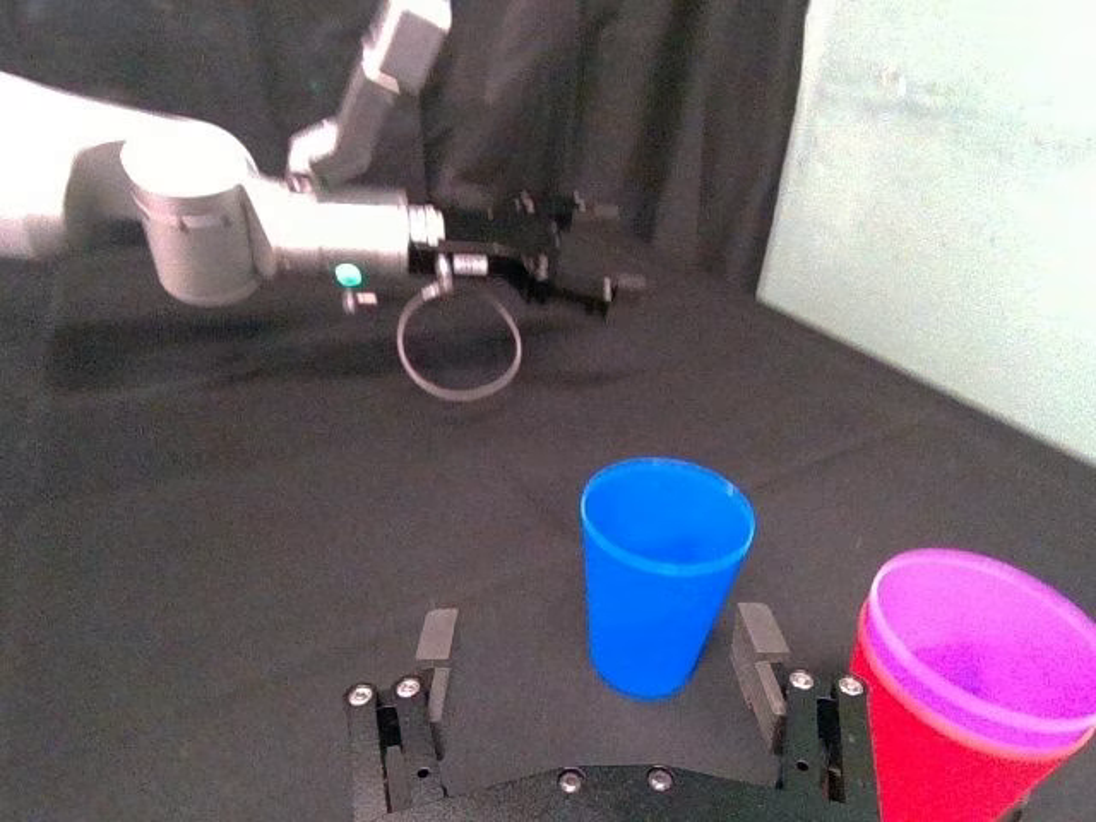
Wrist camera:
**Estimate the physical length of the blue cup at <667, 574> from the picture.**
About 0.097 meters

**What depth would a depth sensor at the camera report for the blue cup at <667, 574>?**
About 0.224 meters

**Find the true width of the blue cup at <667, 574>.**
About 0.055 meters

